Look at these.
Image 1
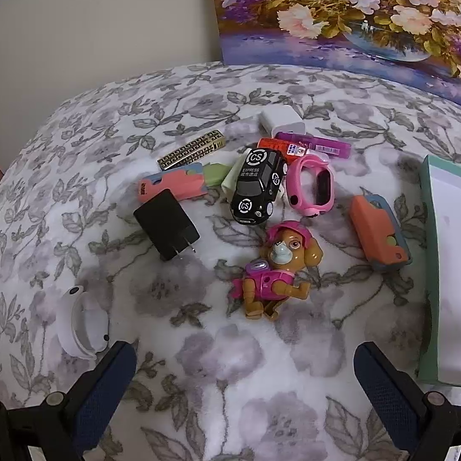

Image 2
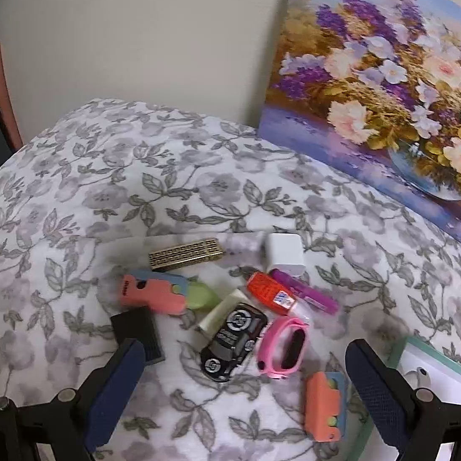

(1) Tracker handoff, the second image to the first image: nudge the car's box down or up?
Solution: up
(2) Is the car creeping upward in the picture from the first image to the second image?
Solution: no
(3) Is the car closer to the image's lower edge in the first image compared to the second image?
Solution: no
